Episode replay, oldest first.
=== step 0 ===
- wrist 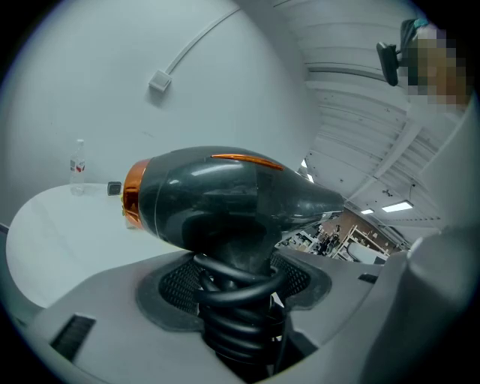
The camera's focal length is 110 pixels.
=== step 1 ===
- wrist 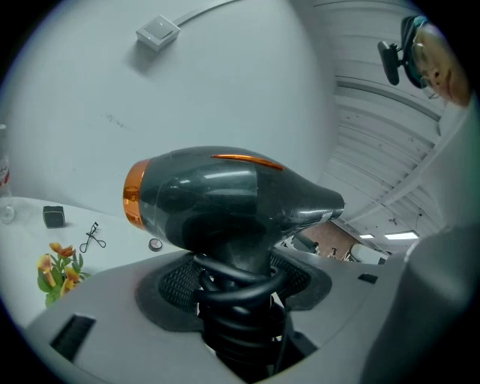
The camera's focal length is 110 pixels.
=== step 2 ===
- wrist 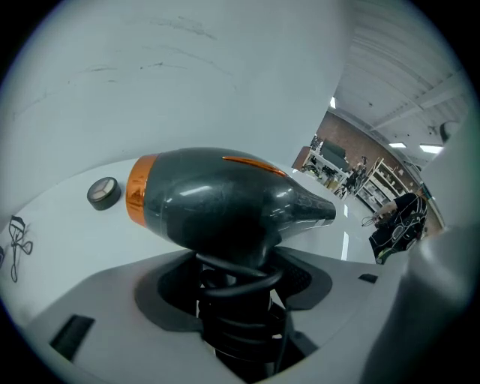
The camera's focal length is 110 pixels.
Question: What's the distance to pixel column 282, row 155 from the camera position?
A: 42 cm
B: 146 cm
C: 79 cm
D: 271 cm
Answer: C

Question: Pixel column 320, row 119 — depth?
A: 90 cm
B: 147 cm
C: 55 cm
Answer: A

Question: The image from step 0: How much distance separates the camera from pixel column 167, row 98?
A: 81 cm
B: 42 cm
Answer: B

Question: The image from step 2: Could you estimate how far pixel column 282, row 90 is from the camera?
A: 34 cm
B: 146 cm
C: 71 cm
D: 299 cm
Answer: A

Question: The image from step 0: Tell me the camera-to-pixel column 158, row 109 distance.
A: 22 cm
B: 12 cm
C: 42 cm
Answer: C

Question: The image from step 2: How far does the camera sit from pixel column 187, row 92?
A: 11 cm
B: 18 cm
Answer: B

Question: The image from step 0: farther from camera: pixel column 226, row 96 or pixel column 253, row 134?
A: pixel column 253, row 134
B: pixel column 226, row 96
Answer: A

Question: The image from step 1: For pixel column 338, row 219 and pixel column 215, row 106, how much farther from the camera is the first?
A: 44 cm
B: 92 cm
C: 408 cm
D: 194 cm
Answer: C

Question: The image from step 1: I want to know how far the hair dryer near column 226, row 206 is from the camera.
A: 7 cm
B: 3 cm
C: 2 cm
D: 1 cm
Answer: A

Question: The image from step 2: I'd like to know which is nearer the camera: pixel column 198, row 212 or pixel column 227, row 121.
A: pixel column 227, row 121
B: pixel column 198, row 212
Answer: B

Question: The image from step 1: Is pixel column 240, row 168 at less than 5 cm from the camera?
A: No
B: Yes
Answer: A

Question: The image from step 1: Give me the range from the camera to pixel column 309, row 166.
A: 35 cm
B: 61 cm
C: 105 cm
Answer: C

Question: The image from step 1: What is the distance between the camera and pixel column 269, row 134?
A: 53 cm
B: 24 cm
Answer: A

